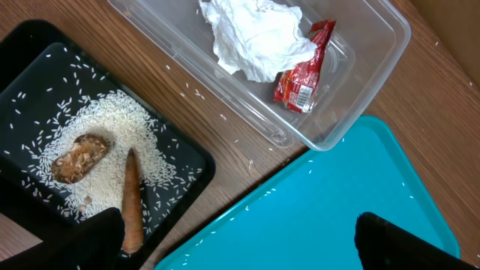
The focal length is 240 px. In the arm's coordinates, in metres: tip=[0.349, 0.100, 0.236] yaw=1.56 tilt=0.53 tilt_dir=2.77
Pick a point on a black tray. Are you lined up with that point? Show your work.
Black tray: pixel (35, 40)
Where the gripper would land: (204, 166)
Offset right in the picture ≈ -0.203 m
Offset up in the picture ≈ 0.151 m
Picture right, in the arm's axes = (cos(yaw), sin(yaw)) = (cos(1.56), sin(1.56)) = (0.011, 1.000)
Picture up, in the arm's axes = (-sin(yaw), cos(yaw)) = (-1.000, 0.011)
Move = offset right * picture right + offset up * picture up = -0.203 * (0.011, 1.000) + 0.151 * (-1.000, 0.011) = (-0.153, -0.201) m
Target = tip + move = (0.349, 0.100) + (-0.153, -0.201) = (0.196, -0.101) m
Distance to move = sqrt((-0.153)^2 + (-0.201)^2) = 0.253 m
Lined up (within 0.02 m)? 0.253 >= 0.02, so no
